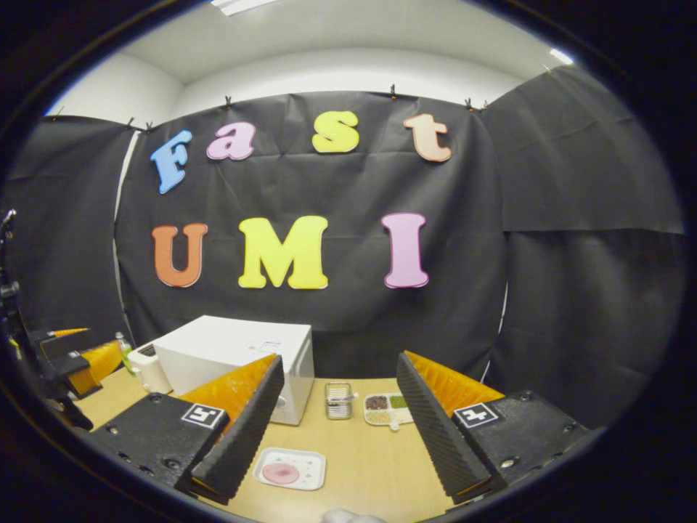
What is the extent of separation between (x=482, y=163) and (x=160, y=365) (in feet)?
4.714

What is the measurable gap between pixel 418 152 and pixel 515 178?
16.03 inches

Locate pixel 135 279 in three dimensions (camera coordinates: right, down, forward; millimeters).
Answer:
(-1009, 88, 753)

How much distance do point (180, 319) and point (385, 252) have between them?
0.924 meters

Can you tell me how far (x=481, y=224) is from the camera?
805mm

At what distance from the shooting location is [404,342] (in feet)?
2.772

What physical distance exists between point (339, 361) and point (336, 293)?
320mm

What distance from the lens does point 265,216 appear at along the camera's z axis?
0.835 m

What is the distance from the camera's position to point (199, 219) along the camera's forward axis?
78.4 centimetres

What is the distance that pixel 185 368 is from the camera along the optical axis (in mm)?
440

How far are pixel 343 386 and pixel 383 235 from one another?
0.603m

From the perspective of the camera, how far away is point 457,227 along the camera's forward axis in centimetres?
81.7

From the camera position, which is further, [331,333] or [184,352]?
[331,333]

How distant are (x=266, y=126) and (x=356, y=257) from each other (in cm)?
75.2

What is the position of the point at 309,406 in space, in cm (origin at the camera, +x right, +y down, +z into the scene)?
(-10.9, 49.8, 57.0)

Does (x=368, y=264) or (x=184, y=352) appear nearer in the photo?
(x=184, y=352)

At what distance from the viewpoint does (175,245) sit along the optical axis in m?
0.765

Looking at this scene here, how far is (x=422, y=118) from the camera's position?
0.792 meters

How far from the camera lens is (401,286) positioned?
83.5 cm

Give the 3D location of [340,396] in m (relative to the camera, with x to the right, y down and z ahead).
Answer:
(-0.017, 0.460, 0.588)
